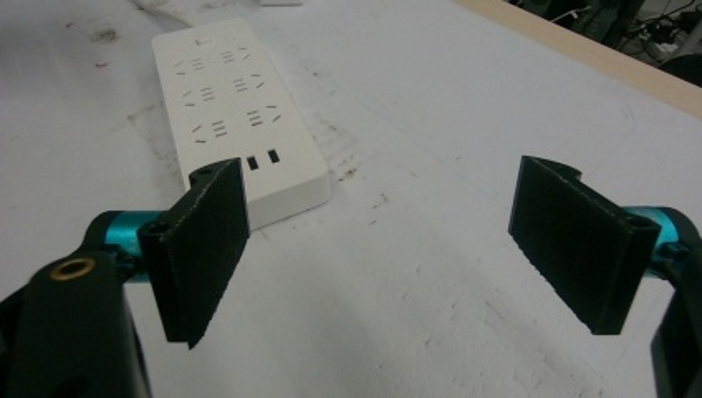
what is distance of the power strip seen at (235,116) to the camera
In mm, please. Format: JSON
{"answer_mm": 255}
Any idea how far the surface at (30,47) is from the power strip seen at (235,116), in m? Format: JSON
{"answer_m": 0.282}
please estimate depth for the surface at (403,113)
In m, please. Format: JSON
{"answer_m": 0.302}
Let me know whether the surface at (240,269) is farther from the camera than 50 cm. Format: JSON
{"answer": false}
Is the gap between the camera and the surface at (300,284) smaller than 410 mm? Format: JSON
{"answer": true}
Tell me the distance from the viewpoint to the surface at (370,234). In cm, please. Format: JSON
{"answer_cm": 23.2}
